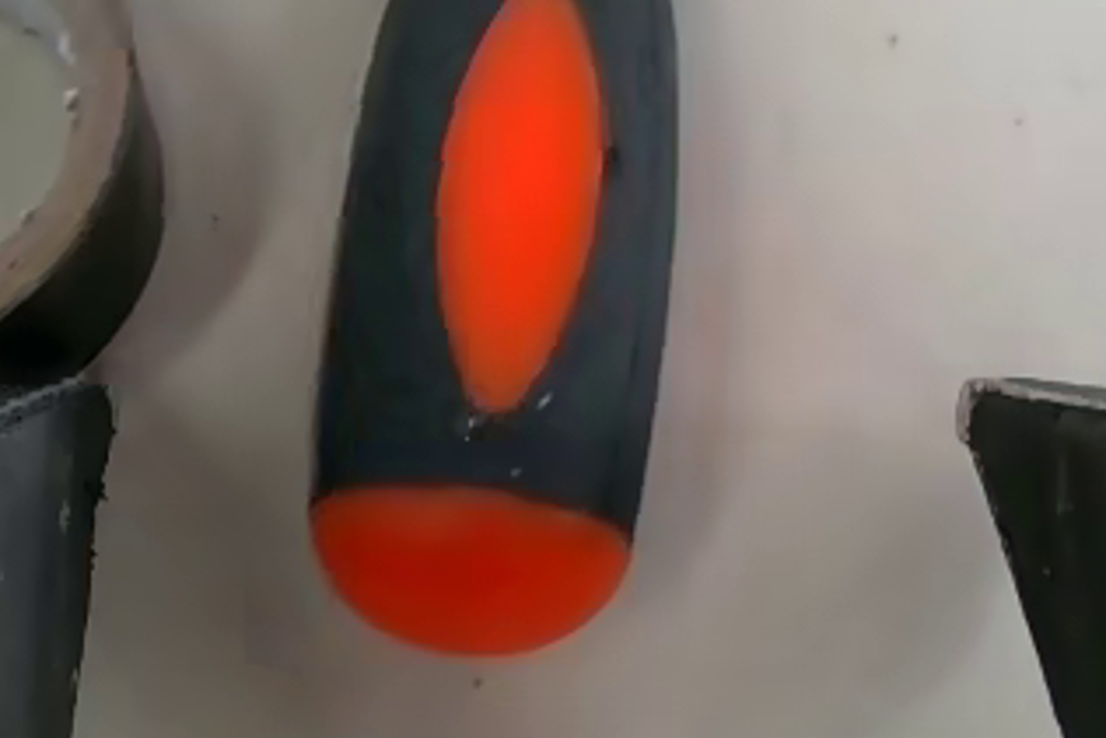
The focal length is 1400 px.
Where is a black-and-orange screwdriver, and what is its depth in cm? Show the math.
Pixel: (505, 243)
Opposite edges: (369, 79), (674, 117)
Size in pixels = sqrt((674 - 369)^2 + (117 - 79)^2) = 307 px
True size: about 2.4 cm
Depth = focal length * true size / size in pixels = 1400 * 2.4 / 307 = 10.9 cm
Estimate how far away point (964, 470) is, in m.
0.118
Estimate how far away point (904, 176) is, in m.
0.127
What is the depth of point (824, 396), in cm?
11.9
